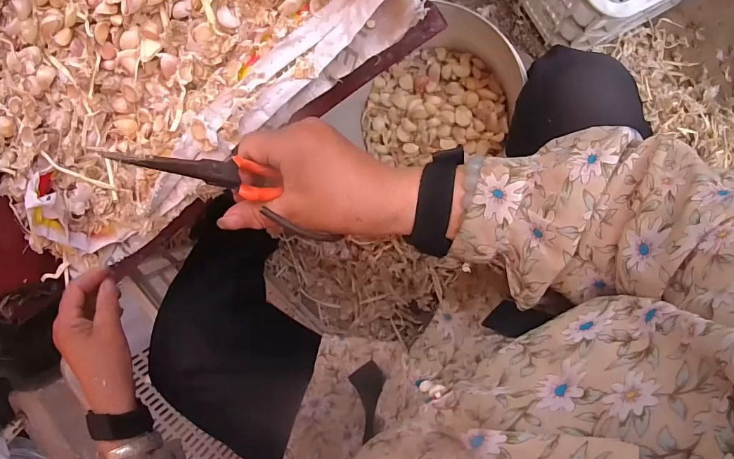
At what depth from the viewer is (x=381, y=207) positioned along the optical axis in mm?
264

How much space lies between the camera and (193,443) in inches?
13.88

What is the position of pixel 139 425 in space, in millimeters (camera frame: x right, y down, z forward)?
(-195, 176, 309)

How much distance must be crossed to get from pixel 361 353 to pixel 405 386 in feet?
0.333

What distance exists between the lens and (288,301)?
802 mm

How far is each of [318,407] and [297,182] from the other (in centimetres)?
25.5

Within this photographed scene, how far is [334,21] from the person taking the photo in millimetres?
326

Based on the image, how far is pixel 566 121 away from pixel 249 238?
46.7 centimetres

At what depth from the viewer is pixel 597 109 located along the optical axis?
25.9cm

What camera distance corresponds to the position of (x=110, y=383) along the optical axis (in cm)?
28.6

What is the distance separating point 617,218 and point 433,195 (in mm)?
115

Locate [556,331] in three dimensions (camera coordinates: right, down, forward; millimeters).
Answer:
(110, 63, 233)

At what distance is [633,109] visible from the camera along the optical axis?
27.0 cm

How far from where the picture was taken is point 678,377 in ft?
0.478

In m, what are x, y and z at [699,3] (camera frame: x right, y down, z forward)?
(0.692, -0.444, 0.603)

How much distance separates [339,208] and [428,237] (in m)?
0.059

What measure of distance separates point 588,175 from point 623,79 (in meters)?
0.123

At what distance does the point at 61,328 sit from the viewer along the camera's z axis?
0.282 m
